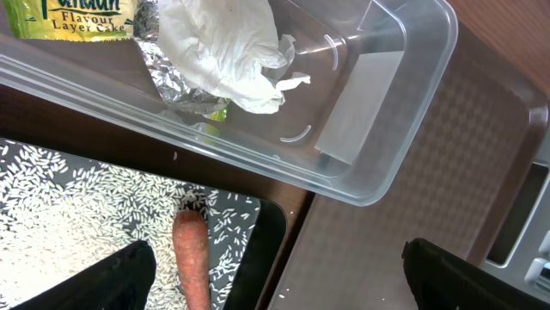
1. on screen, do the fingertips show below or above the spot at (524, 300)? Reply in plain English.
The fingertips appear above the spot at (524, 300) in the picture.
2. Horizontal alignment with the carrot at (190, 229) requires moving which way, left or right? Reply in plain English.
Left, I think.
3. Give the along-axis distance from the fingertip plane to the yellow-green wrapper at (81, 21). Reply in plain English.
Roughly 4.7in.
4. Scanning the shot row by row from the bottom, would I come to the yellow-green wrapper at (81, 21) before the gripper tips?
No.
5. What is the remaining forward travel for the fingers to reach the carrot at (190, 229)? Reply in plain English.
About 3.7in along the axis.
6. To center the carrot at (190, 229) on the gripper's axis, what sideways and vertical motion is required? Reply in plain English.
Move 2.6in to the left and 2.8in down.
